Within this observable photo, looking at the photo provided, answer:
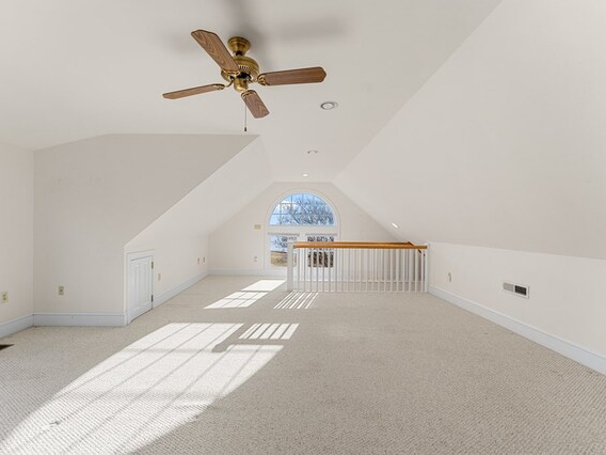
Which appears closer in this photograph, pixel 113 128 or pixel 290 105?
pixel 290 105

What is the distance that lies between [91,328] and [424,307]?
180 inches

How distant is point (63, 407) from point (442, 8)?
3.34m

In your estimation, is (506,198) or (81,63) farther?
(506,198)

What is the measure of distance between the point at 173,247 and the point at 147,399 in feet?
11.2

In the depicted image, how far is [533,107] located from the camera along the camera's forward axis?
6.44ft

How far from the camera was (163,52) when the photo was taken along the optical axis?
1900 millimetres

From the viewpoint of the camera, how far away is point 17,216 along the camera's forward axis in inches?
130

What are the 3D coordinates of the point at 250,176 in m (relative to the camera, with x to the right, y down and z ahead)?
(-0.91, -0.87, 5.10)

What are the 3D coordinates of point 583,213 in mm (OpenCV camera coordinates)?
(2150, -111, 2403)

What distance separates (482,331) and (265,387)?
277 centimetres

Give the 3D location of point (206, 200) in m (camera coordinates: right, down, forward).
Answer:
(-1.47, -0.41, 4.50)

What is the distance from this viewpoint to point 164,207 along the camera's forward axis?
11.8ft

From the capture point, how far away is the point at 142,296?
160 inches

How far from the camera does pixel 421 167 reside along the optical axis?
3.58 m

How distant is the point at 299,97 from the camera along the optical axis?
8.67 ft

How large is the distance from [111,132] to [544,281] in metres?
5.10

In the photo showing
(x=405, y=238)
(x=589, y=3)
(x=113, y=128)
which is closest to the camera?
(x=589, y=3)

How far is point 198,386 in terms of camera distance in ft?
7.50

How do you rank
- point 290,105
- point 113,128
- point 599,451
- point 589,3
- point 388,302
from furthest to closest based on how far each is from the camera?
point 388,302 > point 113,128 > point 290,105 > point 599,451 > point 589,3

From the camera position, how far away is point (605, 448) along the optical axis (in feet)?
5.71

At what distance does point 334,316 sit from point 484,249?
2.25m
